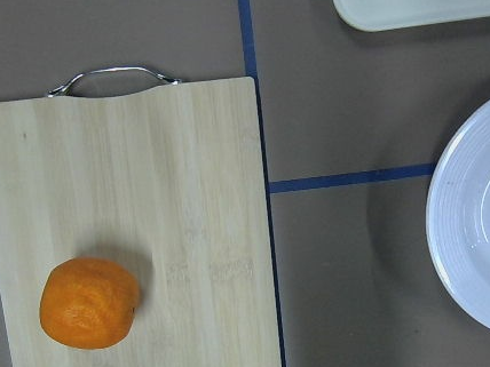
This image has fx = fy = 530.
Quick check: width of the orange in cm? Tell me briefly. The width across the orange works out to 7.1 cm.
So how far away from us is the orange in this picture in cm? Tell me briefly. The range from the camera to the orange is 40.2 cm.
